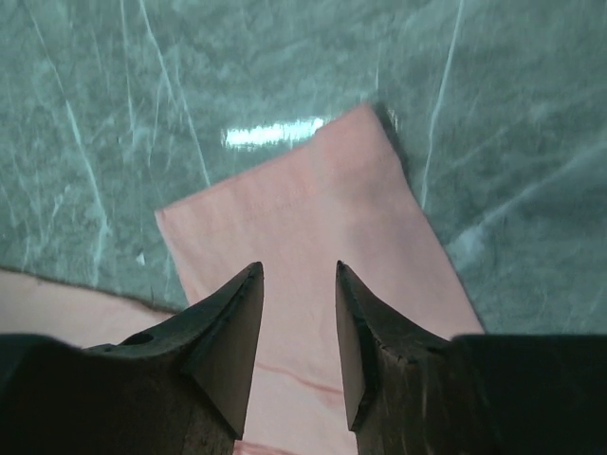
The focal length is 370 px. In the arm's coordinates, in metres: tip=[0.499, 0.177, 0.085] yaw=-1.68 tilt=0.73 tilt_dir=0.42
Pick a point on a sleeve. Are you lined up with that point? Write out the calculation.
Sleeve: pixel (313, 209)
Where the gripper would land if it went straight down: (351, 230)
Error right in the image ≈ -0.022 m
Error up in the image ≈ 0.010 m
Image right, in the arm's axes = (cos(yaw), sin(yaw)) = (cos(-1.68), sin(-1.68)) = (-0.109, -0.994)
Image up, in the arm's axes = (-sin(yaw), cos(yaw)) = (0.994, -0.109)
Move = error right * image right + error up * image up = -0.022 * (-0.109, -0.994) + 0.010 * (0.994, -0.109) = (0.012, 0.021) m
Target = tip + move = (0.499, 0.177) + (0.012, 0.021) = (0.511, 0.198) m
Distance to move = sqrt(0.012^2 + 0.021^2) = 0.024 m
Lined up (within 0.02 m)? 0.024 >= 0.02, so no
